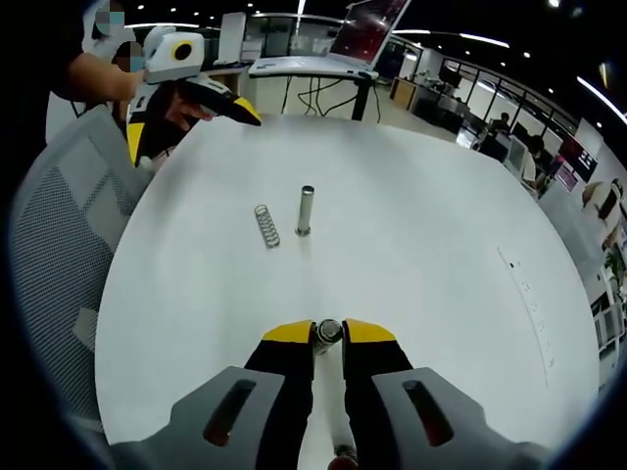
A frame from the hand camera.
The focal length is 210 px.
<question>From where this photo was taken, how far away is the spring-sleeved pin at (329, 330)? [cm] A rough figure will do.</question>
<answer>11 centimetres.</answer>
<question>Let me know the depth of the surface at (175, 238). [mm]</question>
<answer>190 millimetres.</answer>
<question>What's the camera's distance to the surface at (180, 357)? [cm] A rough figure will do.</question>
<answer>12 centimetres.</answer>
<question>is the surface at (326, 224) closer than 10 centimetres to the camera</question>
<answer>No.</answer>
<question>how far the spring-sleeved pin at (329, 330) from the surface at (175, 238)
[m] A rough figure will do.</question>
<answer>0.19 metres.</answer>
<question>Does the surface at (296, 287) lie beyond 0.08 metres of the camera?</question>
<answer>Yes.</answer>
